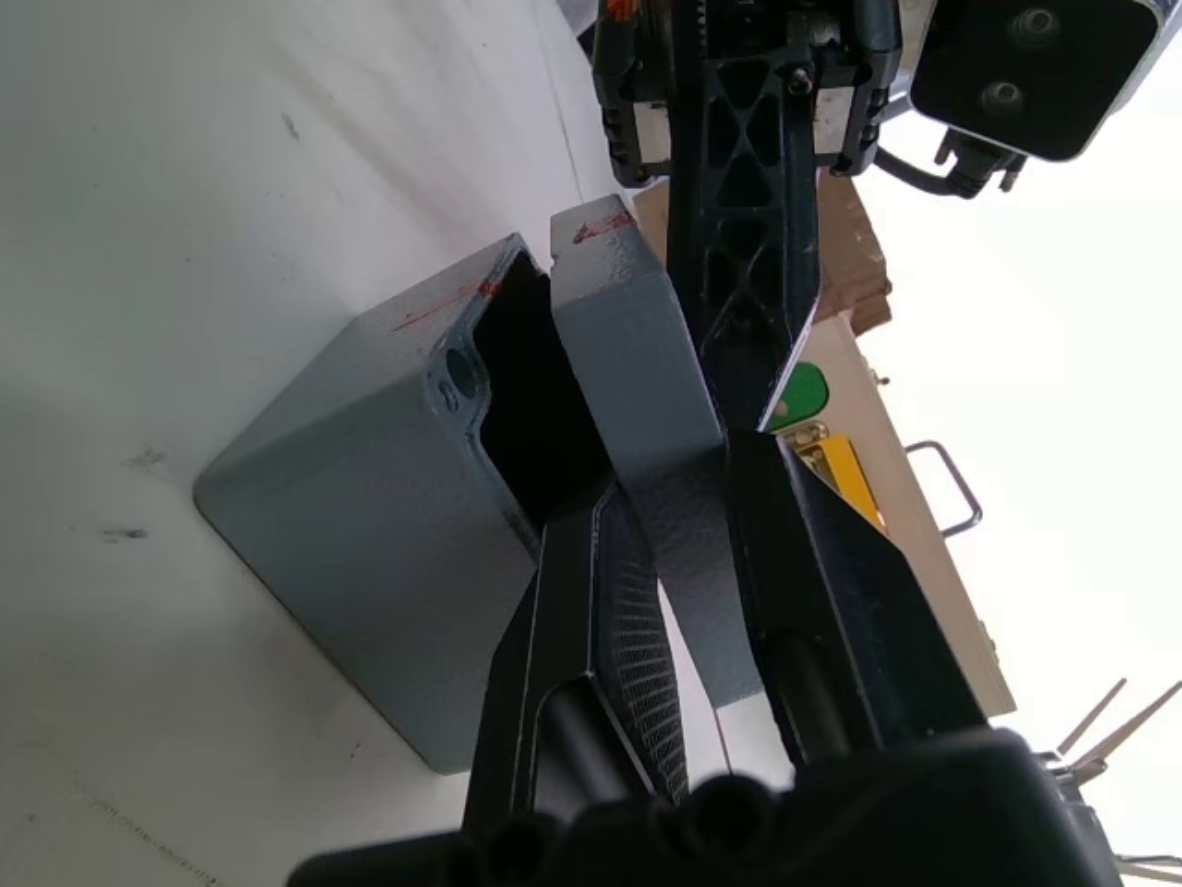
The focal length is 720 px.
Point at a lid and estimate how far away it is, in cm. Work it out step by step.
Position in the image: (638, 361)
Endpoints: (615, 471), (721, 428)
Span in the image = sqrt((721 - 615)^2 + (471 - 428)^2) = 114 px
True span ≈ 1.5 cm
Distance from the camera = focal length * true span / span in the image = 720 * 1.5 / 114 = 9.5 cm
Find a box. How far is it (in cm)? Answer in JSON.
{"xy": [370, 536], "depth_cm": 10.7}
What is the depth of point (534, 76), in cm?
41.4
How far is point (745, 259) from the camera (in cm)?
12.1
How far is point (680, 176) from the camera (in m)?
0.13
